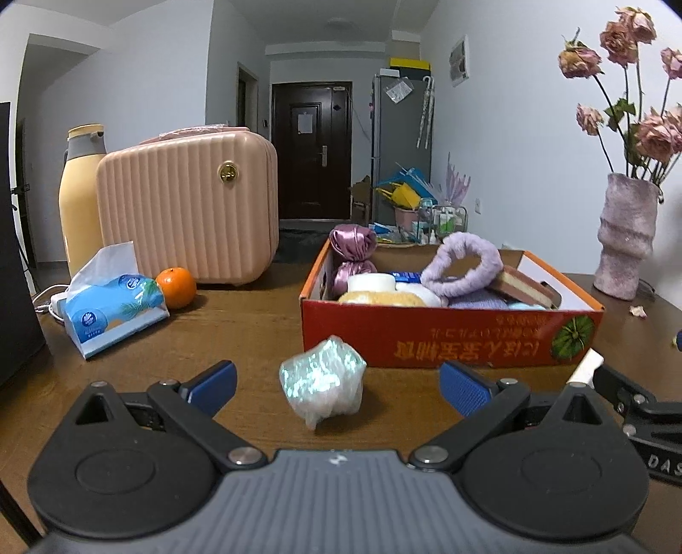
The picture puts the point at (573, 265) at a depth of 86.7 centimeters.
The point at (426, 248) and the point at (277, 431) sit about 34.9 centimeters from each other.
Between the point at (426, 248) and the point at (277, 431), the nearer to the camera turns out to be the point at (277, 431).
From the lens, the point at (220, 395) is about 11.6 centimeters away.
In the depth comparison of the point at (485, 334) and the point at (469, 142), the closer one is the point at (485, 334).
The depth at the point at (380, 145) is 268.4 centimeters.
